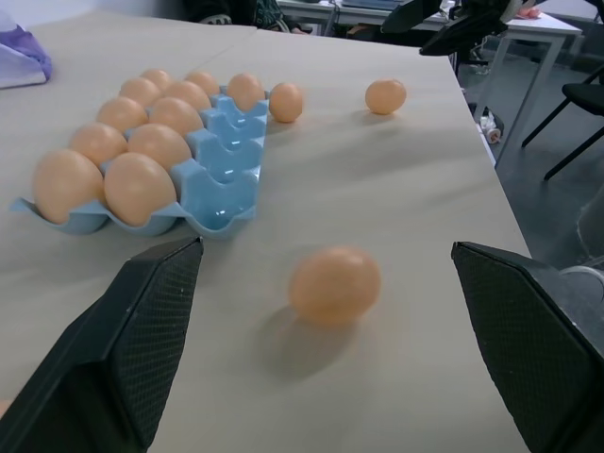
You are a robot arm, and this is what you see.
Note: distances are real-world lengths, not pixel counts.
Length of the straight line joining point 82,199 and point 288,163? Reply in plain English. That's roughly 16.8cm.
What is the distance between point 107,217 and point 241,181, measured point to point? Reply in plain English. Roughly 9.2cm.
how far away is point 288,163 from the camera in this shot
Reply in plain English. The camera is 33.0cm from point 288,163.
